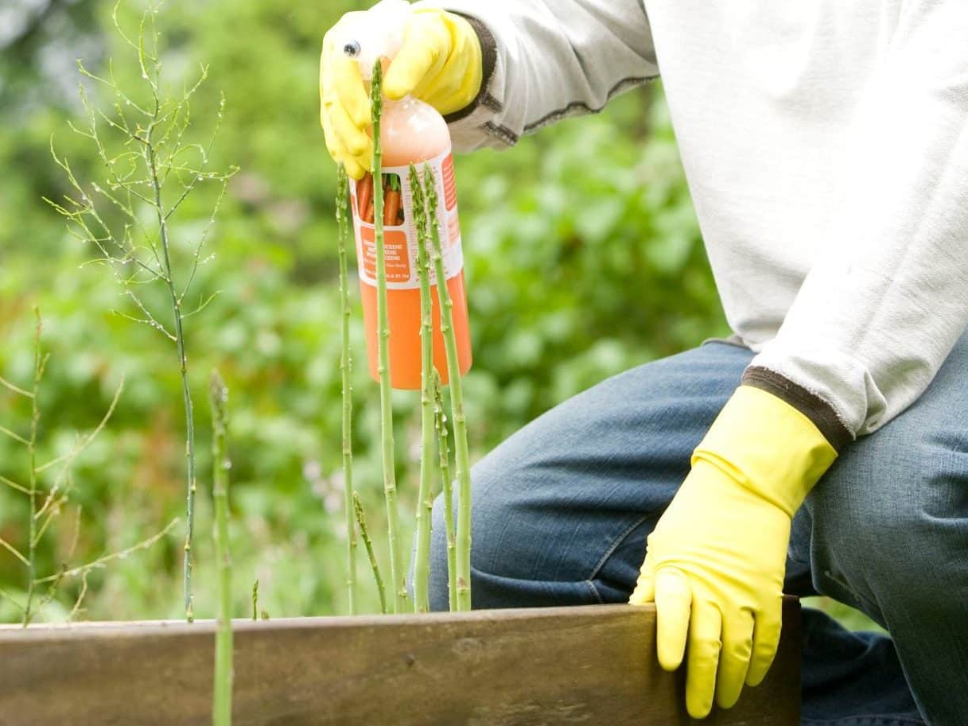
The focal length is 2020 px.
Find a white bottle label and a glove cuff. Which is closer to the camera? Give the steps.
White bottle label: at (408, 224), depth ≈ 160.8 cm
Glove cuff: at (767, 448), depth ≈ 142.8 cm
Comparison: 142.8 < 160.8
Closer: glove cuff
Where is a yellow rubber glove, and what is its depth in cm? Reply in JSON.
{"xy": [732, 545], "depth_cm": 142.8}
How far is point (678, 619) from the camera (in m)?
1.38
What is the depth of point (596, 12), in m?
1.89
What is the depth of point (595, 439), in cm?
171.5
